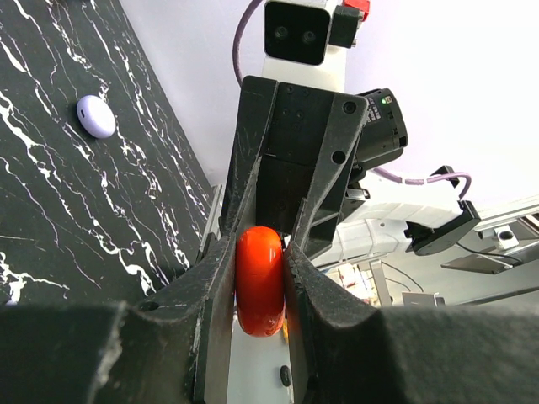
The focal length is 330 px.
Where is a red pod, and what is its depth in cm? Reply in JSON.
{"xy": [258, 250], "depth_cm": 13.4}
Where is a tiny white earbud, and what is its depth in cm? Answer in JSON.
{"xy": [96, 117], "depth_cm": 36.5}
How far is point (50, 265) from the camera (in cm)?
26.9
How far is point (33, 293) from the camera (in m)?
0.246
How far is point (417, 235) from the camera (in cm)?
49.7
